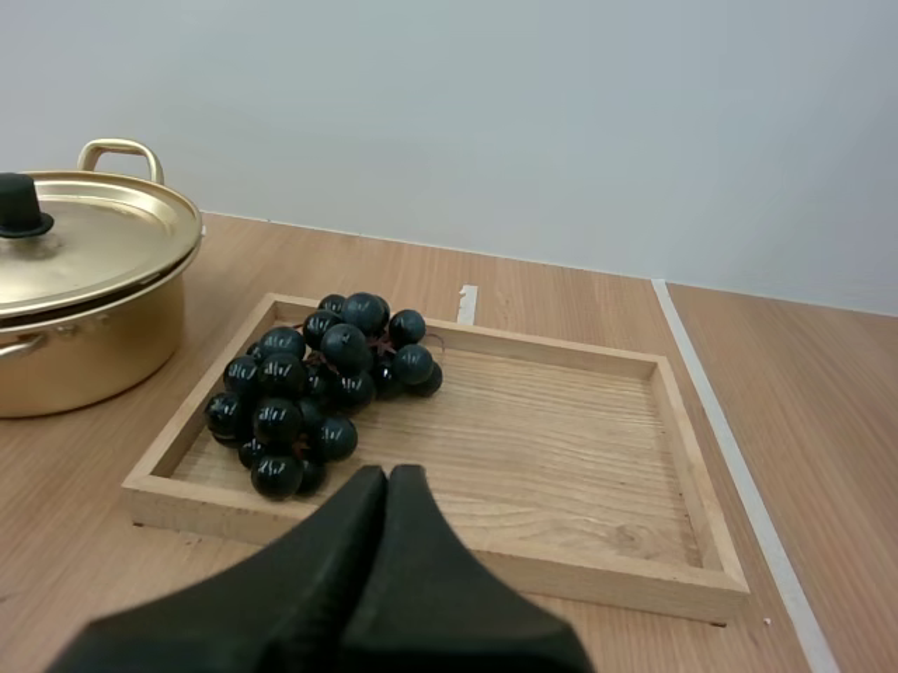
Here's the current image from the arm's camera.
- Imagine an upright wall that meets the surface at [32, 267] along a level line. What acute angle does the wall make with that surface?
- Approx. 85°
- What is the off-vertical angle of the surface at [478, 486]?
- Approx. 90°
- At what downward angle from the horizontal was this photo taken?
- Approx. 35°
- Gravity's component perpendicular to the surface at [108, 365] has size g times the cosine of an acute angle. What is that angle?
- Approx. 77°
